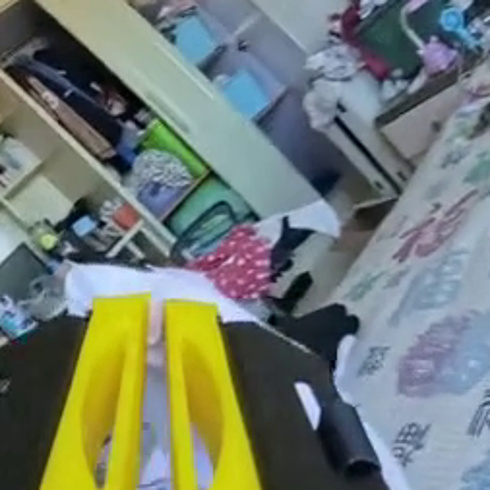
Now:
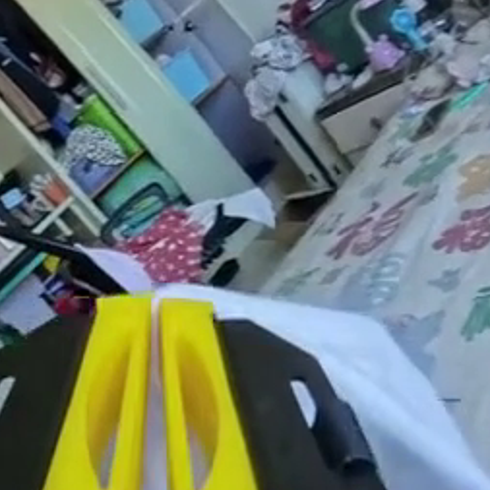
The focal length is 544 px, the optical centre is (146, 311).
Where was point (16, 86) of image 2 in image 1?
[79, 116]
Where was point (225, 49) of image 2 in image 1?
[281, 64]
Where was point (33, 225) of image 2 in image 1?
[106, 250]
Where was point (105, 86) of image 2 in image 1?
[166, 110]
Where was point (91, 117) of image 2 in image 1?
[156, 141]
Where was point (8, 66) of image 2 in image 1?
[70, 98]
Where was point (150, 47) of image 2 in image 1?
[206, 69]
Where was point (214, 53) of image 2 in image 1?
[270, 69]
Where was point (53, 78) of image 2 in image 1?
[115, 106]
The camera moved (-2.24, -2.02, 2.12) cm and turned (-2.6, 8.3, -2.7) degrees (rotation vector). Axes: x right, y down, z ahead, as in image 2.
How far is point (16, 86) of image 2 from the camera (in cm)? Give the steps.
In image 1: (79, 116)
Lens distortion: too large to triangulate
Estimated depth: about 246.7 cm
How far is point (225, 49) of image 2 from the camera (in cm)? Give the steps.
In image 1: (281, 64)
Lens distortion: too large to triangulate
Estimated depth: about 283.3 cm
